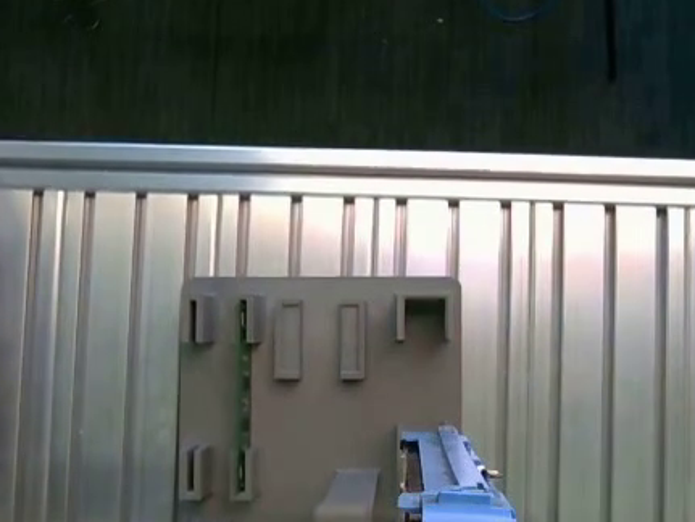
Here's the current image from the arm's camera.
How far are the point at 647,95 and the point at 142,505 from each other?
a) 0.609m
b) 2.581m
c) 0.296m
d) 1.254m
d) 1.254m
Estimate the distance from the camera to the point at 255,418.
a) 0.464m
b) 4.171m
c) 0.965m
d) 2.006m
a) 0.464m
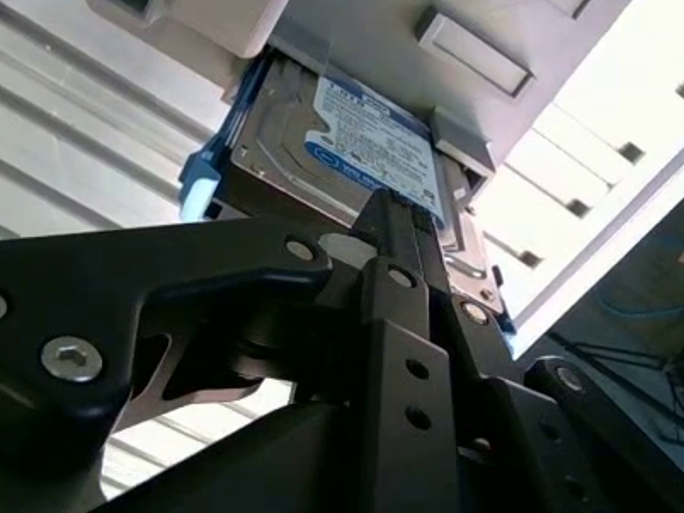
How far are the point at 147,60 and the point at 373,413 from each other?
a) 0.298m
b) 0.205m
c) 0.141m
a) 0.298m
Estimate the distance from the camera to the point at 237,505.
a) 0.043m
b) 0.070m
c) 0.017m
d) 0.027m
b) 0.070m
